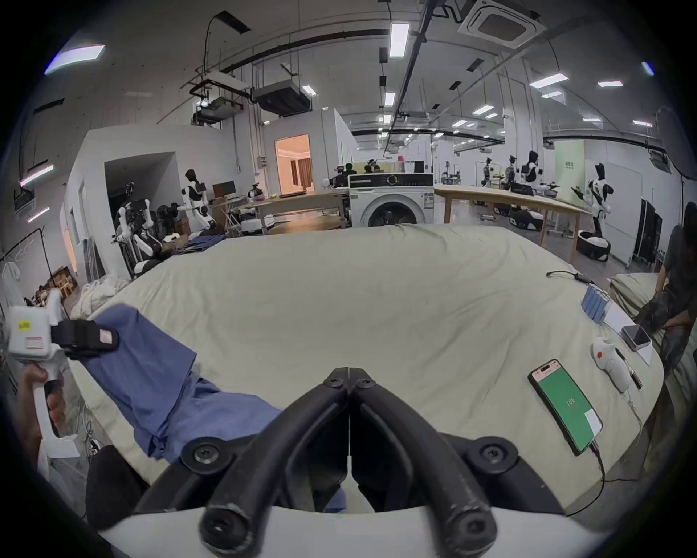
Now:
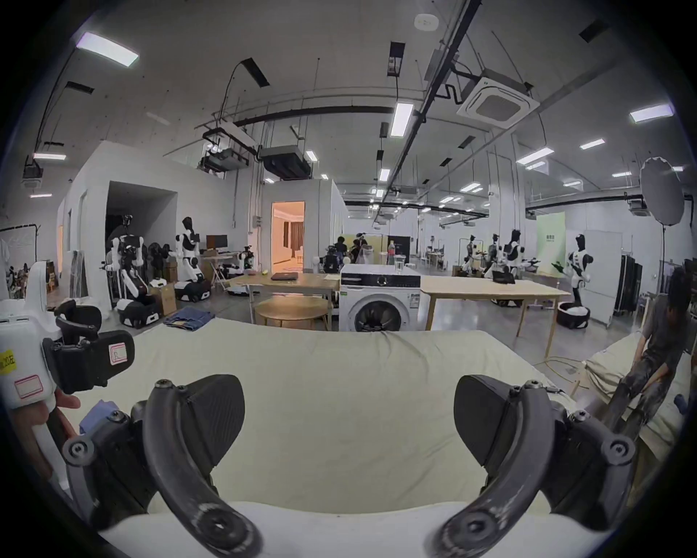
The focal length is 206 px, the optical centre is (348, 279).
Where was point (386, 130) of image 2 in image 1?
[385, 54]
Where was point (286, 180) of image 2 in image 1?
[286, 116]
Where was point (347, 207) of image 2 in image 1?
[355, 138]
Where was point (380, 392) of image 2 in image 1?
[395, 261]
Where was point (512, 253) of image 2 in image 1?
[530, 174]
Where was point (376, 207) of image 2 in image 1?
[385, 135]
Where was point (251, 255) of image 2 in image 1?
[260, 192]
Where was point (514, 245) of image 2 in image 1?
[532, 166]
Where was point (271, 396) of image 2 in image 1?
[276, 276]
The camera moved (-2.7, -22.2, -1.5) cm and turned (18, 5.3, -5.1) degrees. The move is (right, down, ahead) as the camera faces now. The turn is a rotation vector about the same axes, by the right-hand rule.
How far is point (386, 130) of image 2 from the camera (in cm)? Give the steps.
Same point in image 1: (385, 54)
Lens distortion: too large to triangulate
Estimated depth ≈ 596.1 cm
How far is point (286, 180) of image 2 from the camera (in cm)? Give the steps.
Same point in image 1: (286, 116)
Lens distortion: too large to triangulate
Estimated depth ≈ 600.9 cm
